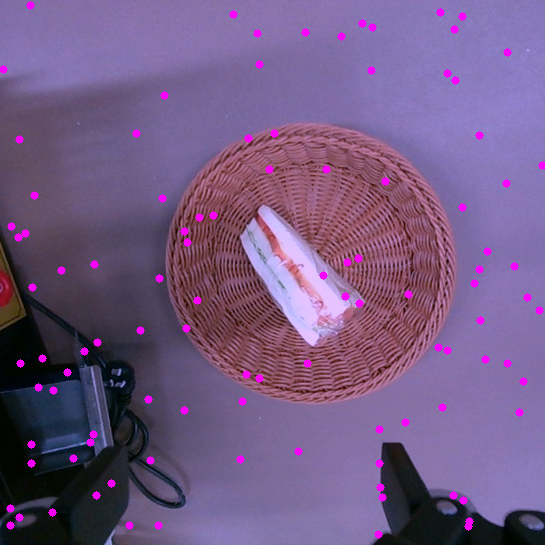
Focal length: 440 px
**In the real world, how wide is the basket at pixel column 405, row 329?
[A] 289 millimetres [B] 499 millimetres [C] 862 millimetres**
A

